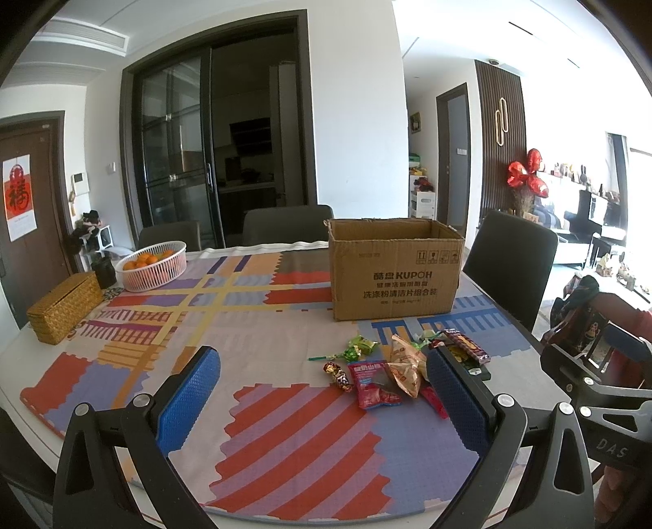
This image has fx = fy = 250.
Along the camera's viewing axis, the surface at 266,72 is 157.1 centimeters out.
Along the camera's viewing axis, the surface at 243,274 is 65.9 centimeters out.
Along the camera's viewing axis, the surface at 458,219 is 336.0 centimeters out.
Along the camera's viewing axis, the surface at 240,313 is 48.5 centimeters out.
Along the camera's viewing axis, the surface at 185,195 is 165.1 centimeters out.
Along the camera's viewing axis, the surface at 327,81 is 120.7 centimeters out.
